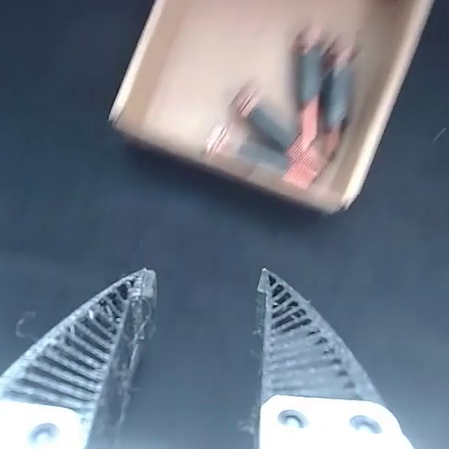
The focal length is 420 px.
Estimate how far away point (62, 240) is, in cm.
31.4
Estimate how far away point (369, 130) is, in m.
0.248
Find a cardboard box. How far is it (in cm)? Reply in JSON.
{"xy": [201, 49], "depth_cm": 30.1}
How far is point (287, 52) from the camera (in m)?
0.292
